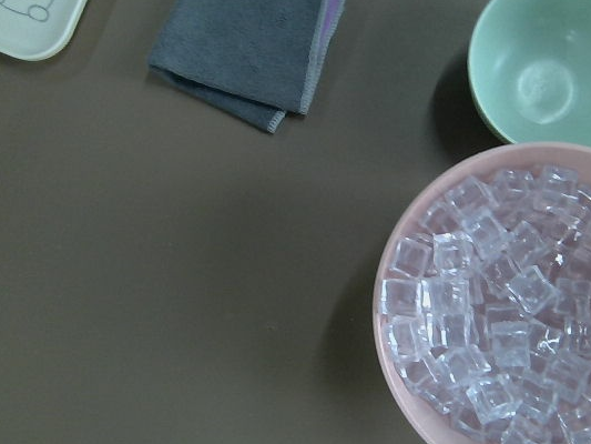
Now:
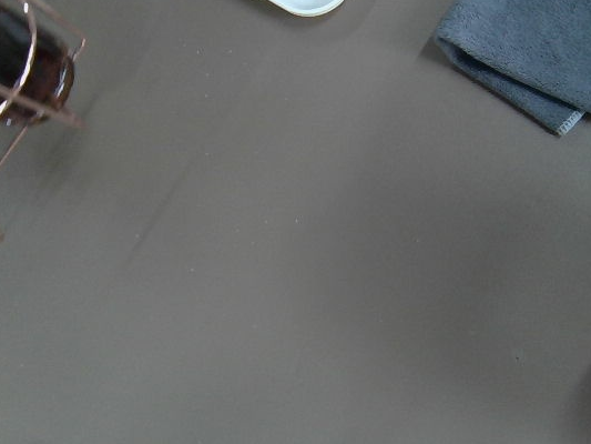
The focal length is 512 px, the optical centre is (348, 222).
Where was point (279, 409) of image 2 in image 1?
[70, 422]
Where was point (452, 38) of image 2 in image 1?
[160, 63]
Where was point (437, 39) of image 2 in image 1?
[150, 66]
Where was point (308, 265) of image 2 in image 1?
[75, 285]
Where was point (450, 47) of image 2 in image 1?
[163, 71]
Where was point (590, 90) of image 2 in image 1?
[284, 92]
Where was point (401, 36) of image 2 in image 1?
[126, 67]
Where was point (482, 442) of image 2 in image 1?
[253, 406]
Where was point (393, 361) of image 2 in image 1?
[165, 355]
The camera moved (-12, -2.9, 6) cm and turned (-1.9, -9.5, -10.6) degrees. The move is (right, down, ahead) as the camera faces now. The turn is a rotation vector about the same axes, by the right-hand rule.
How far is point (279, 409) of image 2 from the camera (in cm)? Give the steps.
Same point in image 1: (70, 422)
Lens distortion: small
Without the rotation = (70, 422) rotated by (1.9, 9.5, 10.6) degrees = (147, 346)
Disparity in x = 147 - 279 = -132 px
Pixels from centre = 147 - 348 = -201 px
Depth = (focal length · move right - pixels from centre · move ahead) / disparity = (512 · (-12) - (-201) · 6) / (-132) = (-6144 - (-1206)) / (-132) = -4938 / (-132) = 37.4 cm
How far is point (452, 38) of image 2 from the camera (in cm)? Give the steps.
Same point in image 1: (160, 63)
Lens distortion: small
Without the rotation = (160, 63) rotated by (1.9, 9.5, 10.6) degrees = (282, 28)
Disparity in x = 282 - 452 = -170 px
Pixels from centre = 282 - 348 = -66 px
Depth = (focal length · move right - pixels from centre · move ahead) / disparity = (512 · (-12) - (-66) · 6) / (-170) = (-6144 - (-396)) / (-170) = -5748 / (-170) = 33.8 cm
